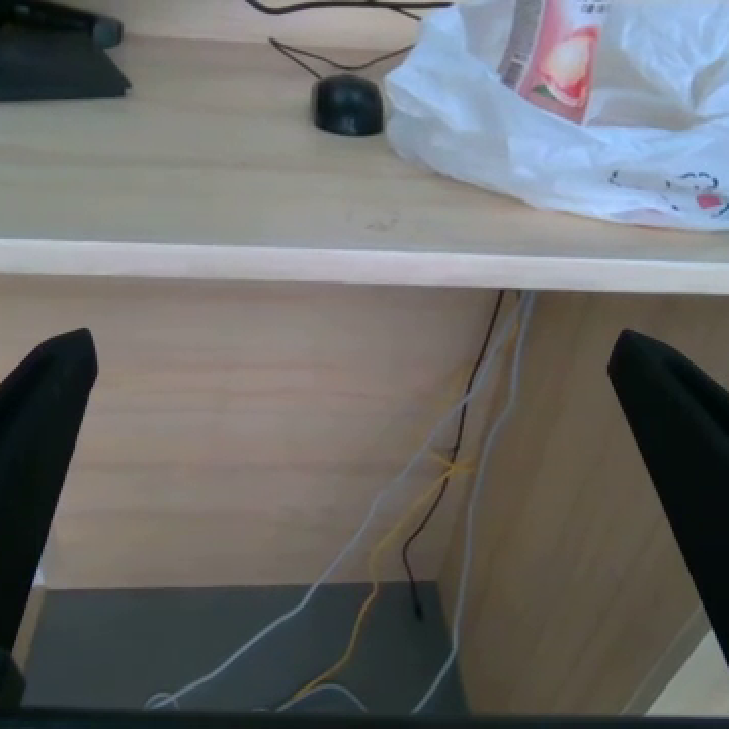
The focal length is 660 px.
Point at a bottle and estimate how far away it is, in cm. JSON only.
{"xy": [545, 69], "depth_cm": 42.9}
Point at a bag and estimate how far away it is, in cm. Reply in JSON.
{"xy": [695, 132], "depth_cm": 36.2}
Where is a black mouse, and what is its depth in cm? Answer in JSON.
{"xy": [347, 94], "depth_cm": 49.2}
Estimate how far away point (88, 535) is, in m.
1.17
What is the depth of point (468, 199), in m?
0.40
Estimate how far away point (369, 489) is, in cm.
112.5
